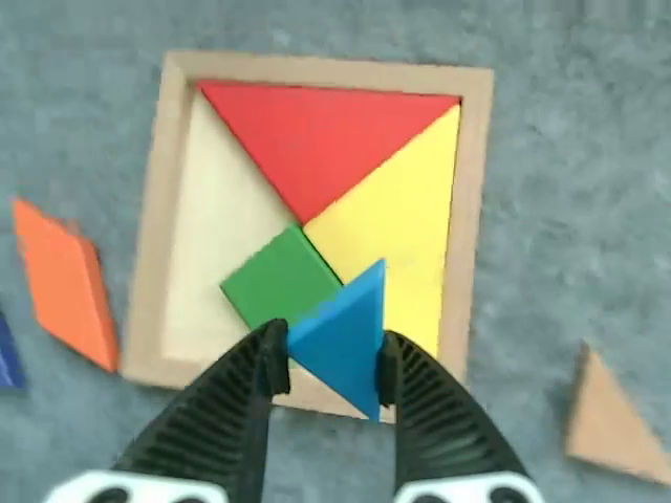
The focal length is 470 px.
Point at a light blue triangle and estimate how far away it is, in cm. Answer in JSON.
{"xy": [341, 320], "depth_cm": 11.3}
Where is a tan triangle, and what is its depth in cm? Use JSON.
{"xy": [613, 420], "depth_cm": 14.1}
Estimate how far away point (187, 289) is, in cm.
17.3
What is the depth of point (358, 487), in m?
0.160
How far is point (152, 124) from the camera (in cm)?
18.3
